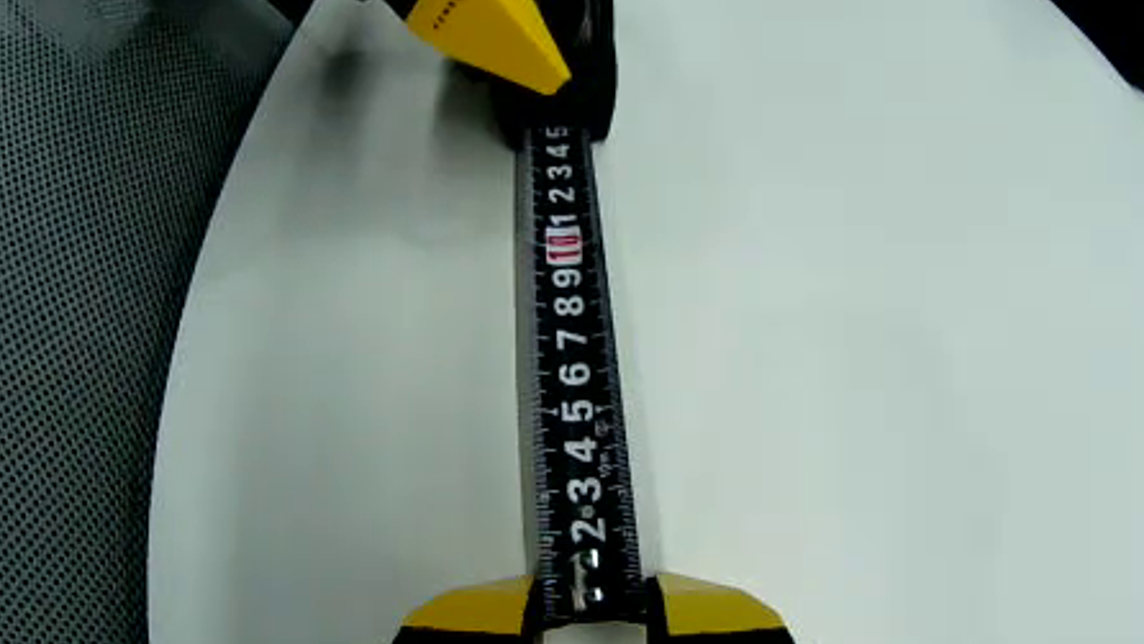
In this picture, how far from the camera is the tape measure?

11.5 cm.

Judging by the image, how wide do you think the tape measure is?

2.4 cm.

